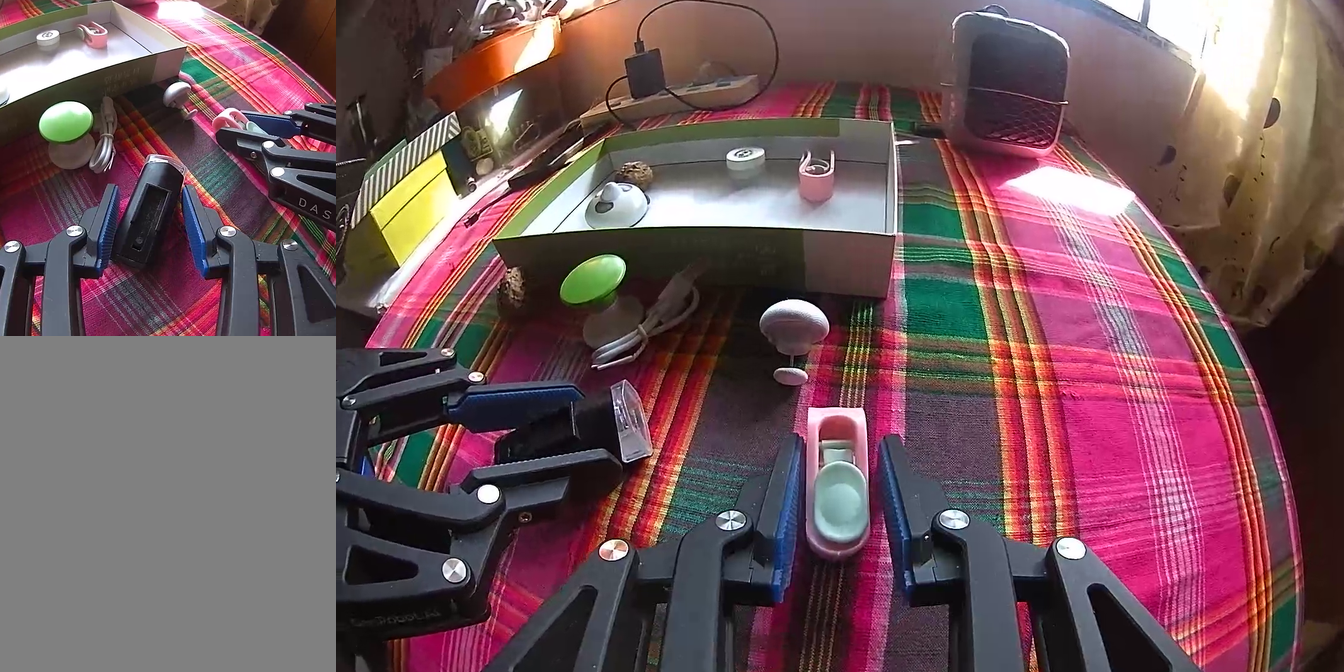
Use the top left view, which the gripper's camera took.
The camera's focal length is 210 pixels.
<question>What does the black lamp at pixel [153, 206] measure across?
a: 4.2 centimetres b: 2.4 centimetres c: 13.8 centimetres d: 7.7 centimetres</question>
<answer>b</answer>
<question>For this image, determine the depth of the black lamp at pixel [153, 206].
a: 10.7 centimetres b: 7.0 centimetres c: 4.6 centimetres d: 16.4 centimetres</question>
<answer>a</answer>
